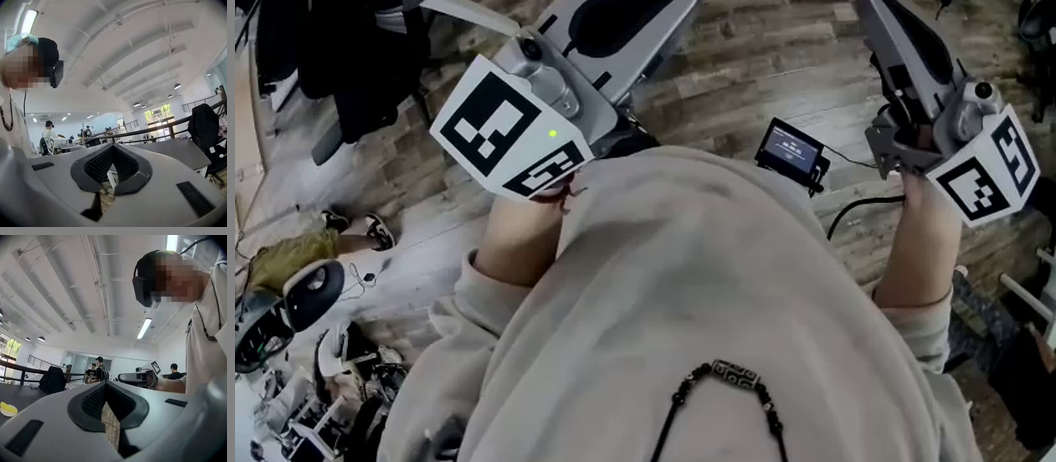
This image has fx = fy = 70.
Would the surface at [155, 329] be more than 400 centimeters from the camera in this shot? No
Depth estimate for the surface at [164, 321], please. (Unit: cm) 233
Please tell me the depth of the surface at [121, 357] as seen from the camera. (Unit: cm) 364
